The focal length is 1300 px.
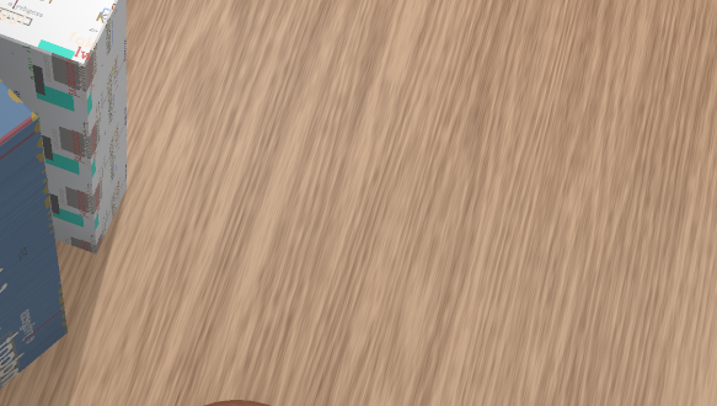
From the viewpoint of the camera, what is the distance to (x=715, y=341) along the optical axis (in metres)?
0.646

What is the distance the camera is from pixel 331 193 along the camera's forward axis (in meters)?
0.646

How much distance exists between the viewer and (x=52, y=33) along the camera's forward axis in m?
0.457

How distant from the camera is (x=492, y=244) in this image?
649 millimetres

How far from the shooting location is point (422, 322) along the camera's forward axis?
0.626m

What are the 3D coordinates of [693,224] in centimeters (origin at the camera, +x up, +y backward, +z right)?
(-1.1, -67.2, 17.3)

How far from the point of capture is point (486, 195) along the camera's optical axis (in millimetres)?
660

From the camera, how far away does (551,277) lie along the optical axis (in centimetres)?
64.6

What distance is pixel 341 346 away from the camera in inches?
24.19

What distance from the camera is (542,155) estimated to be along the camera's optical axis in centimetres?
67.4
